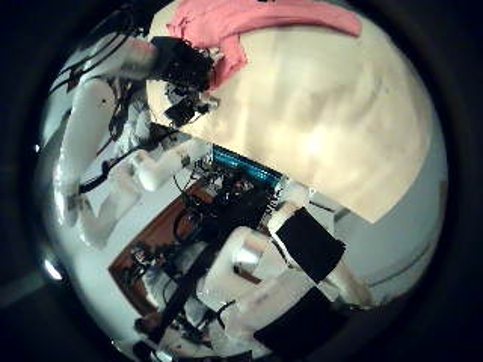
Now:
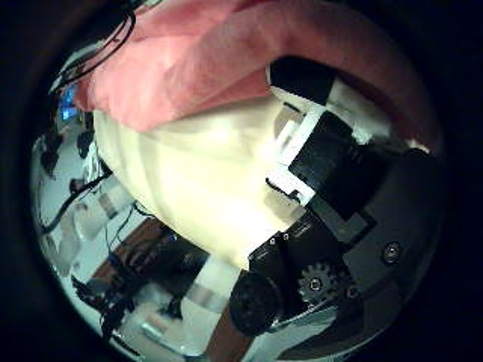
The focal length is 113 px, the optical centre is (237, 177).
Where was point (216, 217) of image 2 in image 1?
[317, 133]
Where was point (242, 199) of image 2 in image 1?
[335, 119]
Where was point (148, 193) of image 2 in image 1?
[251, 129]
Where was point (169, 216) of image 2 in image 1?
[268, 145]
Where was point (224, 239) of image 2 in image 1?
[315, 152]
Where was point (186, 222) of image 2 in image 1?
[287, 145]
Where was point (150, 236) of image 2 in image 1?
[186, 205]
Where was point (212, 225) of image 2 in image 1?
[311, 141]
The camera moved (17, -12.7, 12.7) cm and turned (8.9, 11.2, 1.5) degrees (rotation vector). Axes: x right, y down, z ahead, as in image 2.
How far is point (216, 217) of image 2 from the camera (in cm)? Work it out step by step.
In image 1: (317, 133)
Lens distortion: too large to triangulate
Estimated depth ≈ 14.8 cm
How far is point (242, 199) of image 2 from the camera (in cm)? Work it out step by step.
In image 1: (335, 119)
Lens distortion: too large to triangulate
Estimated depth ≈ 11.6 cm
